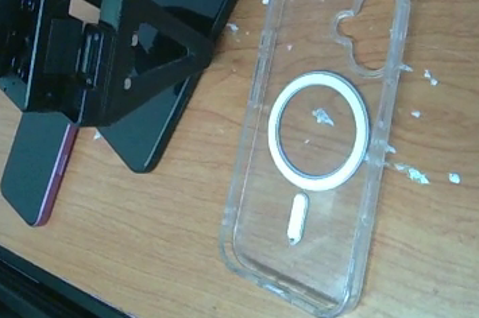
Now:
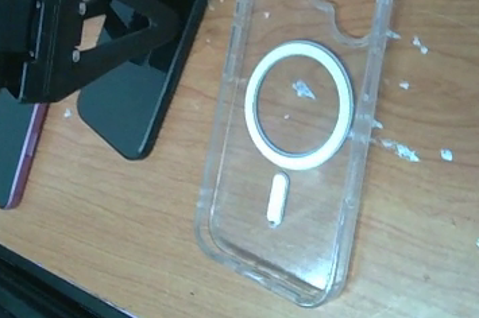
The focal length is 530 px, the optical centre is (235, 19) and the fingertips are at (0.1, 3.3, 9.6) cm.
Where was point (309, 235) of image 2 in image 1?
[327, 251]
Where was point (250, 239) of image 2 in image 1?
[271, 255]
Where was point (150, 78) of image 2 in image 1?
[168, 101]
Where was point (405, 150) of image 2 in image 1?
[416, 173]
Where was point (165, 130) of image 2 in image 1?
[189, 151]
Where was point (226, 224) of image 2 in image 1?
[248, 241]
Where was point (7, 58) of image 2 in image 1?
[59, 80]
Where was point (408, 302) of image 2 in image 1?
[418, 315]
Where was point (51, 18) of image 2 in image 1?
[109, 48]
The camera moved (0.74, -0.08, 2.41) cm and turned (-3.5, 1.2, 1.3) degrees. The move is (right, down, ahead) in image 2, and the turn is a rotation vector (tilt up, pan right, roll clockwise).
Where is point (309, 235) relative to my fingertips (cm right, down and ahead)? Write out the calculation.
Match in image 1: (327, 251)
Lens distortion: small
Without the rotation = (327, 251) rotated by (3.5, -1.2, -1.3) degrees = (318, 211)
Parallax in y = 211 - 235 = -24 px
Pixels from centre = 211 - 19 = 192 px
Depth = (focal length · move down - pixels from centre · move ahead) / parallax = (530 · (-0.08) - 192 · 2.41) / (-24) = (-42.4 - 462.72) / (-24) = -505.12 / (-24) = 21.0 cm
Right of the camera = (x - centre x) · depth / focal length = (309 - 235) · 21.0 / 530 = 2.9 cm
Down from the camera = (y - centre y) · depth / focal length = (235 - 19) · 21.0 / 530 = 8.6 cm
From the fingertips = (right, down, depth) - fingertips = (2.9, 8.6, 21.0) - (0.1, 3.3, 9.6) = (2.8, 5.3, 11.4) cm
Between the fingers? no
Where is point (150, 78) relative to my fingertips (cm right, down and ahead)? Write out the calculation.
Match in image 1: (168, 101)
Lens distortion: small
Without the rotation = (168, 101) rotated by (3.5, -1.2, -1.3) degrees = (159, 70)
Parallax in x = 159 - 150 = 9 px, too small to triangulate
Estimated depth ≈ 28.8 cm
Right of the camera = (x - centre x) · depth / focal length = (150 - 235) · 28.8 / 530 = -4.6 cm
Down from the camera = (y - centre y) · depth / focal length = (78 - 19) · 28.8 / 530 = 3.2 cm
From the fingertips = (right, down, depth) - fingertips = (-4.6, 3.2, 28.8) - (0.1, 3.3, 9.6) = (-4.7, -0.1, 19.2) cm
Between the fingers? no
